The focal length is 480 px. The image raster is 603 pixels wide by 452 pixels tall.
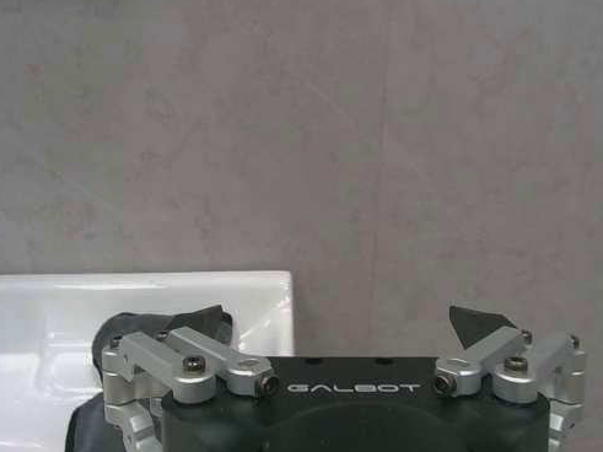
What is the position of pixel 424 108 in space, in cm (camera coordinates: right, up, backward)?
(10.9, 10.5, -41.8)

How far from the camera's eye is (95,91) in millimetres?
391

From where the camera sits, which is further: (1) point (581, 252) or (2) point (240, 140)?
(1) point (581, 252)

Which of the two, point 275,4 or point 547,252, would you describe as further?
point 547,252

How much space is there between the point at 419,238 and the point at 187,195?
0.735 feet

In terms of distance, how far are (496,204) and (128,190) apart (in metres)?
0.344

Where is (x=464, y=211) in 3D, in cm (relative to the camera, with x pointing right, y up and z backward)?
(15.8, 1.4, -45.9)

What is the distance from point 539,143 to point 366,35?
0.193m

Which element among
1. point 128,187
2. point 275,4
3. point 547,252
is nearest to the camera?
point 275,4

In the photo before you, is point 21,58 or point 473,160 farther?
point 473,160

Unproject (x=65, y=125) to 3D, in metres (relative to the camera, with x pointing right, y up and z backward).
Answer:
(-0.198, 0.084, -0.400)

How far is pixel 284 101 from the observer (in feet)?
1.335

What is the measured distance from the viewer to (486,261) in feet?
1.577

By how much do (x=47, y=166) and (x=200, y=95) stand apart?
0.147 metres

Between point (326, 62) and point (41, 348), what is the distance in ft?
1.168

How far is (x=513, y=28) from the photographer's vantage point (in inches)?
15.62

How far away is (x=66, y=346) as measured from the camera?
0.427m

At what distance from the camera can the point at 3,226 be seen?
0.429m

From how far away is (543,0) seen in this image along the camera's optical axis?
1.279 feet

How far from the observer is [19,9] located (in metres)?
0.364

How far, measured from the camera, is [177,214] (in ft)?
1.436

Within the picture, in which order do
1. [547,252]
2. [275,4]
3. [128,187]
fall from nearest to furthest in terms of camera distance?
[275,4] < [128,187] < [547,252]

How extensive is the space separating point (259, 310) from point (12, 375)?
0.715 feet
